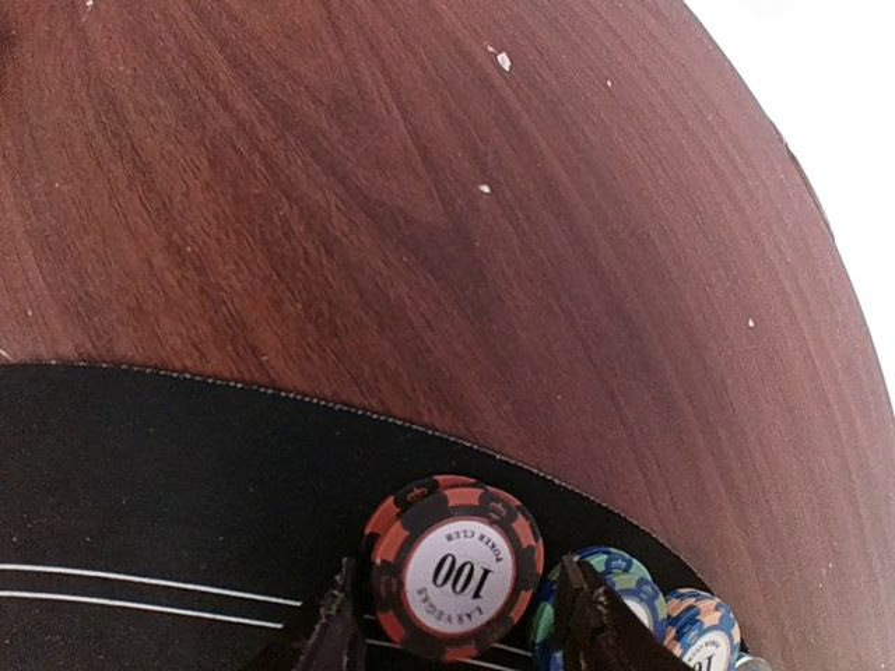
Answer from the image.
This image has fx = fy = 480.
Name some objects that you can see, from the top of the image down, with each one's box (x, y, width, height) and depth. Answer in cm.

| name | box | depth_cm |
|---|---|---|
| black mat | [0, 365, 706, 306] | 8.1 |
| red poker chip | [371, 485, 173, 176] | 9.2 |
| blue green poker chip | [529, 545, 138, 126] | 10.7 |

